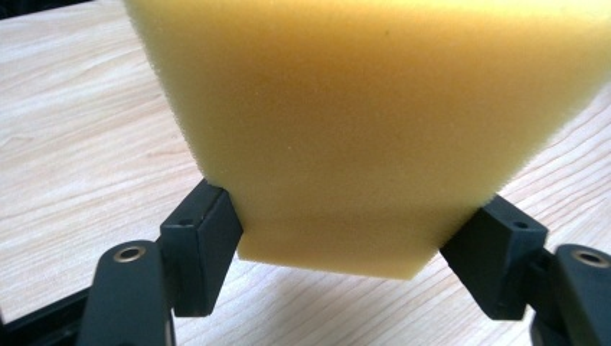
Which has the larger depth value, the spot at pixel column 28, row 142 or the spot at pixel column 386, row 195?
The spot at pixel column 28, row 142

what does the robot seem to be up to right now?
gripping a foam block

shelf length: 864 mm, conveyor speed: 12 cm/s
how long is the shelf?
864 mm

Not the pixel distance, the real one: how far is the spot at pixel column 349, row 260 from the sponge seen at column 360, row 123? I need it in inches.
2.3 inches

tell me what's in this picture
a yellow foam block is squeezed between two black gripper fingers above a light wood-grain surface.

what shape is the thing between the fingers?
blocky, with flat sides and straight edges

